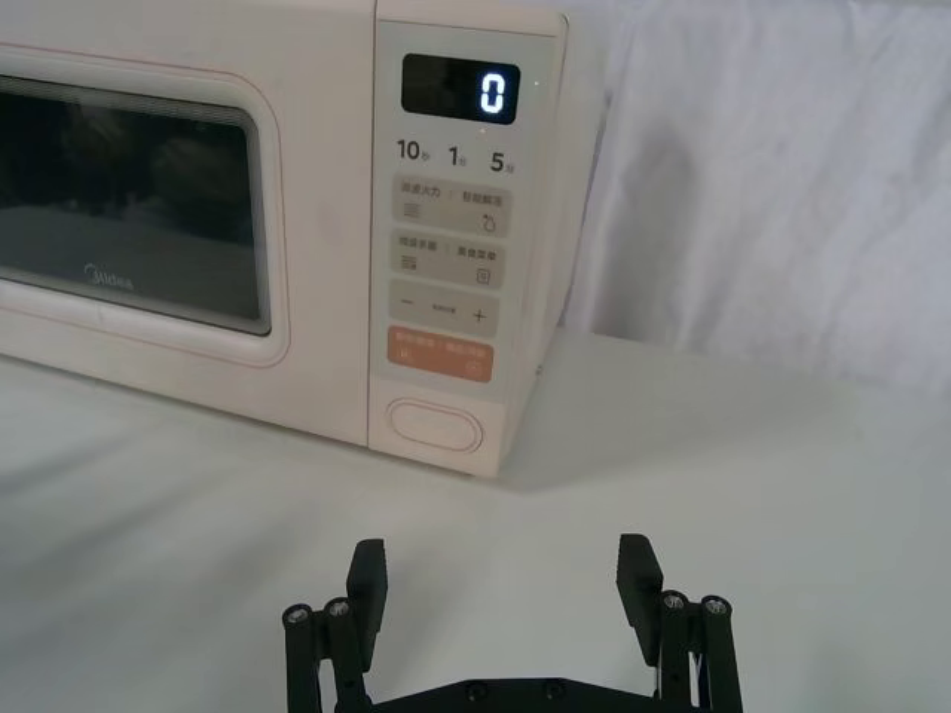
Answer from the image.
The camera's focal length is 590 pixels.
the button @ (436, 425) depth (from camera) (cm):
33.8
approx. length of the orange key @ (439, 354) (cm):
5.9
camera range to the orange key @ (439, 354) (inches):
12.4
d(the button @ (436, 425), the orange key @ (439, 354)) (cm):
4.7
